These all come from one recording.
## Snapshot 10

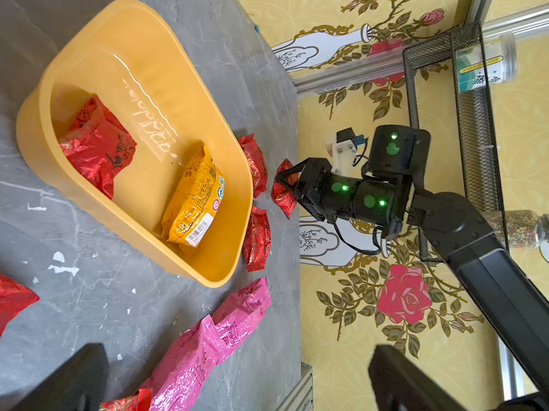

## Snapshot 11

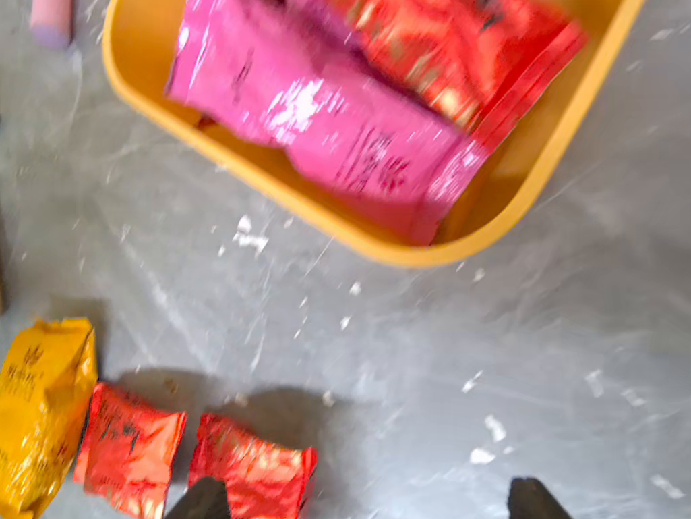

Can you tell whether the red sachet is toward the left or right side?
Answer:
right
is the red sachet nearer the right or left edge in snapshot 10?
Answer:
left
